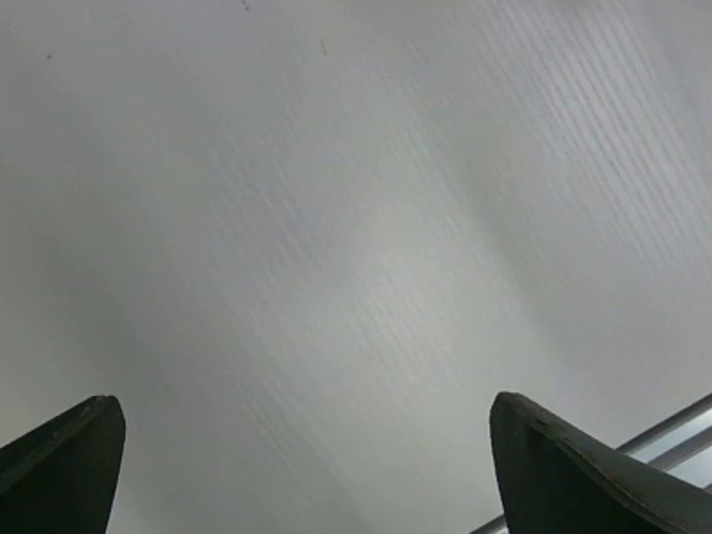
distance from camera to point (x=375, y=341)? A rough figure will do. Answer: 33 cm.
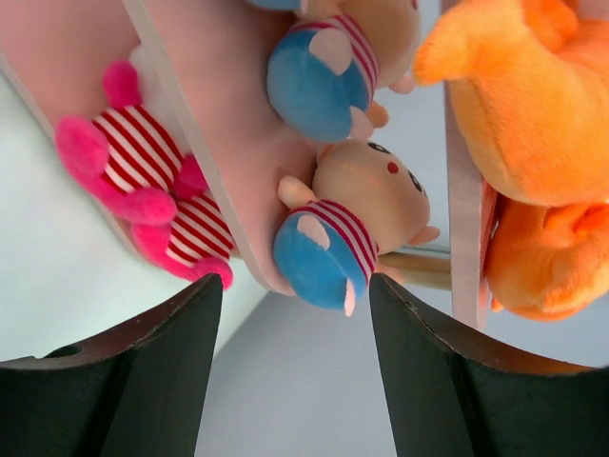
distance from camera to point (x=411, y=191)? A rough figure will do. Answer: 32 cm.
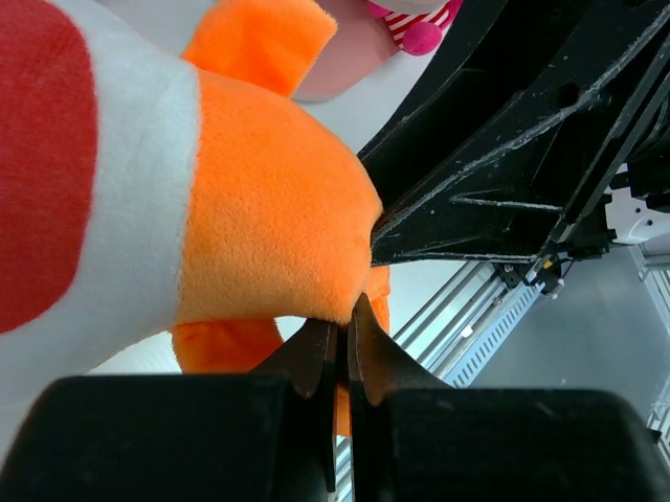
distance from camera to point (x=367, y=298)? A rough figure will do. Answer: 13 cm.
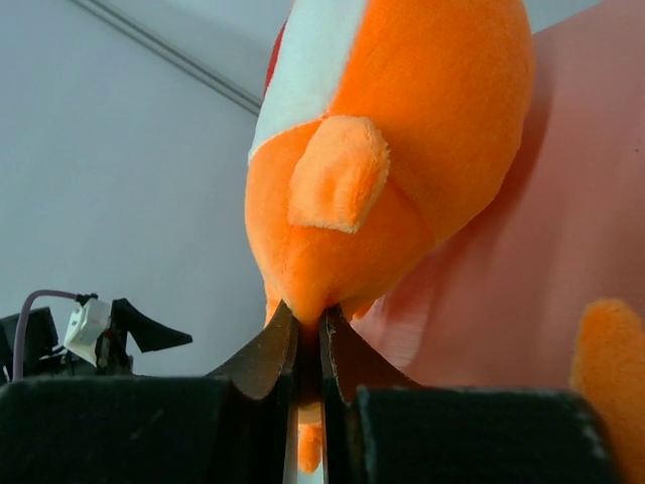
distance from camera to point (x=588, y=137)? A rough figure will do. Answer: 15 cm.
